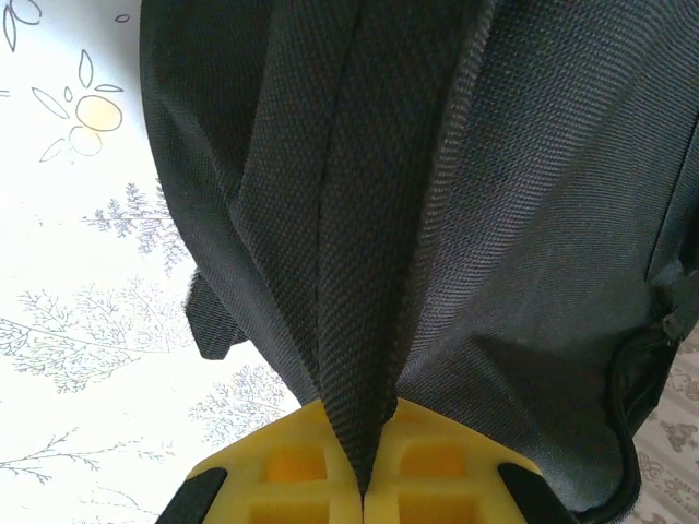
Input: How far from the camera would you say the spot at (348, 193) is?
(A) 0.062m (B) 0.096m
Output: A
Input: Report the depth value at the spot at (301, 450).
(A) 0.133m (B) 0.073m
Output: B
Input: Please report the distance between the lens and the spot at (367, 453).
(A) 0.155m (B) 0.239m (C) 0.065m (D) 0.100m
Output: C
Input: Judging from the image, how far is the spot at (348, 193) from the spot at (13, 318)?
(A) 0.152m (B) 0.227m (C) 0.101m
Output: A
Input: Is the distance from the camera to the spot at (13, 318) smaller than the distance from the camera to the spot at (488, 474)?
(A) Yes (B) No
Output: B
